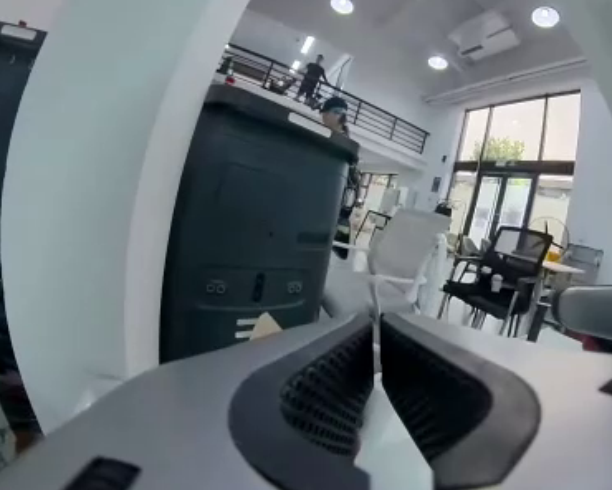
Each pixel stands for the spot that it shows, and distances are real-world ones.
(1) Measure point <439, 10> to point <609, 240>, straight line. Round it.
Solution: Straight line: 5.5 m.
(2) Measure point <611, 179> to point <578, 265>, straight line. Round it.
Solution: Straight line: 1.6 m.
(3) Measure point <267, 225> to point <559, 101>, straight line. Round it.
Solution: Straight line: 6.1 m.
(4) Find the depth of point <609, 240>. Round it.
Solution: Roughly 2.1 m from the viewpoint.
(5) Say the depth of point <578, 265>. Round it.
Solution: Somewhere near 2.5 m.
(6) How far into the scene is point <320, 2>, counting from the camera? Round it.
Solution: About 3.8 m.
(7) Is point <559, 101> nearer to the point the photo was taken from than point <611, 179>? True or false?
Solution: false
